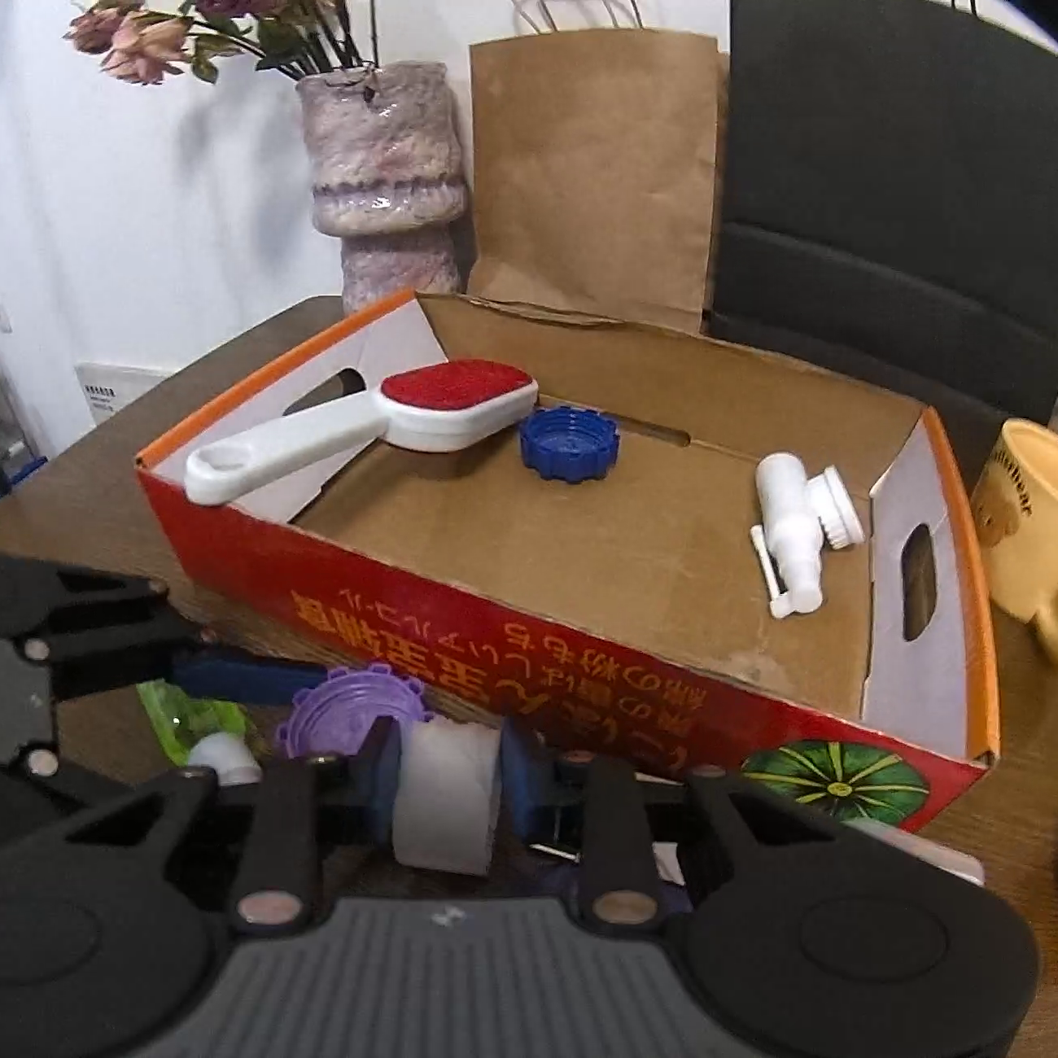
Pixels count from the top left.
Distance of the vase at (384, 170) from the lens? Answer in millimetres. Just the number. 386
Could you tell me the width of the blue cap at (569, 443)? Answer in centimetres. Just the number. 5.3
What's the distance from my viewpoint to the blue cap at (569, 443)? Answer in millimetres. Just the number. 311
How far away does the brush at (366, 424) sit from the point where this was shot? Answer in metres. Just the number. 0.266
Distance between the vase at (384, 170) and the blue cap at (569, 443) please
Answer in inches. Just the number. 11.1
